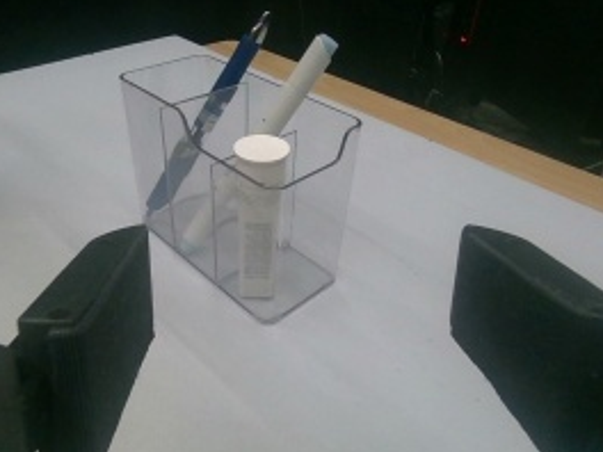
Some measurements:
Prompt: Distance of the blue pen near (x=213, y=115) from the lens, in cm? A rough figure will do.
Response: Roughly 29 cm.

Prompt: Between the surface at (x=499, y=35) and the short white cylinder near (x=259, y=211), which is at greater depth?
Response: Farther: the surface at (x=499, y=35)

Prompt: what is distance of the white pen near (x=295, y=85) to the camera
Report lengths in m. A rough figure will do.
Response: Somewhere near 0.25 m.

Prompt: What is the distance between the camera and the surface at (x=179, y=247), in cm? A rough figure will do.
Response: 30 cm, roughly.

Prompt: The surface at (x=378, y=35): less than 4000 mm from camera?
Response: yep

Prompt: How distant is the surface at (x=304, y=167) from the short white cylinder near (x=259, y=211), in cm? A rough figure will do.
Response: 6 cm

